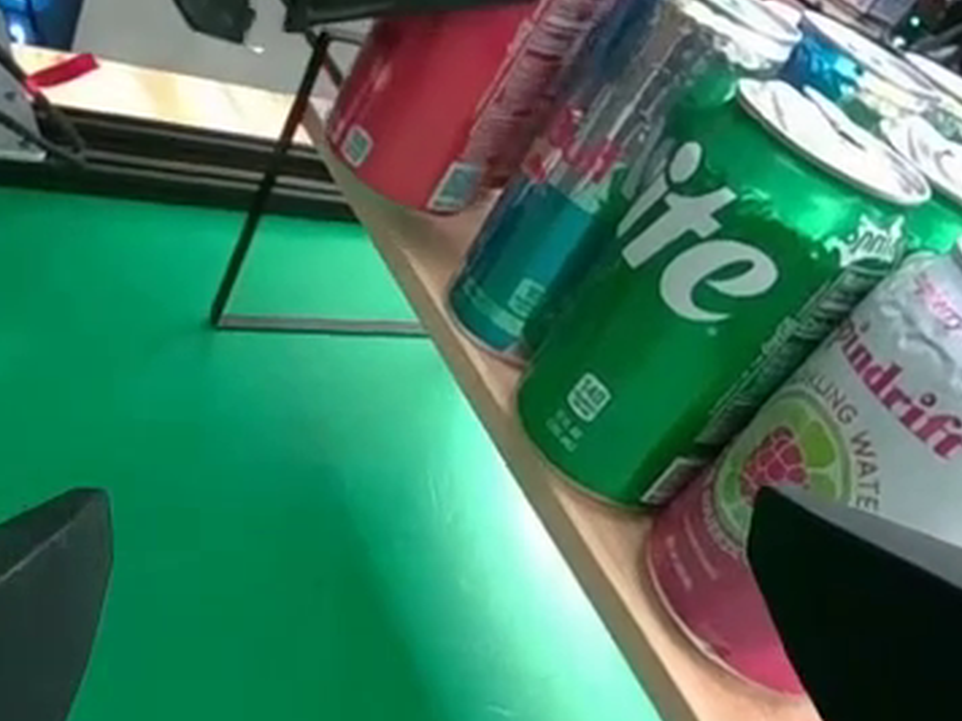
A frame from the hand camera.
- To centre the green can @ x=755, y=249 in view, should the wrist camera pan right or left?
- right
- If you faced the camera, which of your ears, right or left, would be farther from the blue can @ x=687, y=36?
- right
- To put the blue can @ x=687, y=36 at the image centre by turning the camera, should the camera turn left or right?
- right
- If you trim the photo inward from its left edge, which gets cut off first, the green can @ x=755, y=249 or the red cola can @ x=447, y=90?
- the red cola can
